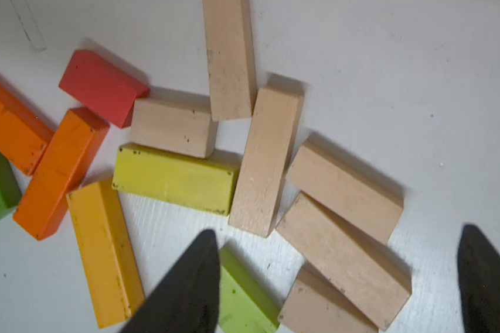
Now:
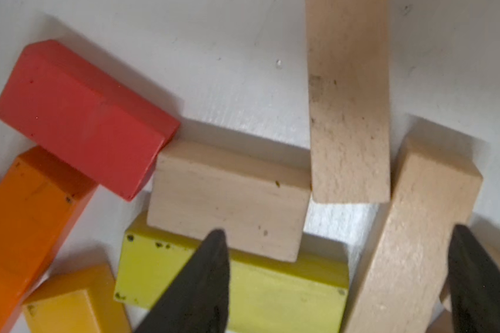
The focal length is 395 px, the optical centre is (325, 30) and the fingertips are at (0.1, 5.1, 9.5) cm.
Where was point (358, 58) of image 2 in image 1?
[230, 39]
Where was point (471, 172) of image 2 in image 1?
[293, 96]
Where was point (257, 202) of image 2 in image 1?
[184, 122]
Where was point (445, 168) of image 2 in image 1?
[278, 94]
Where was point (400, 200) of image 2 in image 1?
[256, 115]
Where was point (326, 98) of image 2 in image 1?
[215, 61]
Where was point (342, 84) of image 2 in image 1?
[222, 53]
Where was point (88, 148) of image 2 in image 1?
[102, 102]
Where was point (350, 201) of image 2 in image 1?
[231, 118]
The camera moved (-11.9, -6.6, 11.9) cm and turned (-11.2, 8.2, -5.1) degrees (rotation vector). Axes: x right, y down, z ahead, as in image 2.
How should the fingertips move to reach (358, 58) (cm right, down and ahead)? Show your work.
Same point in image 1: (230, 39)
Lens distortion: small
With the camera's turn undone = (230, 39) rotated by (11.2, -8.2, 5.1) degrees = (168, -52)
Shift in x = 168 − 358 = -190 px
Pixels from centre = 168 − 325 = -157 px
Depth = (focal length × move right − pixels from centre × move ahead) ÷ shift = (395 × (-11.9) − (-157) × 11.9) ÷ (-190) = (-4700.5 − (-1868.3)) ÷ (-190) = -2832.2 ÷ (-190) = 14.9 cm
Right of the camera = (x − centre x) × depth ÷ focal length = (358 − 325) × 14.9 ÷ 395 = 1.2 cm
Down from the camera = (y − centre y) × depth ÷ focal length = (58 − 30) × 14.9 ÷ 395 = 1.1 cm
From the fingertips = (right, down, depth) − fingertips = (1.2, 1.1, 14.9) − (0.1, 5.1, 9.5) = (1.1, -4.0, 5.4) cm
Is that point where the fingertips would close? no
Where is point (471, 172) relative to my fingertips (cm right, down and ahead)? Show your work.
Same point in image 1: (293, 96)
Lens distortion: small
With the camera's turn undone = (293, 96) rotated by (11.2, -8.2, 5.1) degrees = (233, 13)
Shift in x = 233 − 471 = -238 px
Pixels from centre = 233 − 325 = -92 px
Depth = (focal length × move right − pixels from centre × move ahead) ÷ shift = (395 × (-11.9) − (-92) × 11.9) ÷ (-238) = (-4700.5 − (-1094.8)) ÷ (-238) = -3605.7 ÷ (-238) = 15.1 cm
Right of the camera ≈ 5.6 cm
Down from the camera ≈ 5.1 cm
From the fingertips = (right, down, depth) − fingertips = (5.6, 5.1, 15.1) − (0.1, 5.1, 9.5) = (5.5, 0.0, 5.6) cm
Is that point where the fingertips would close? no
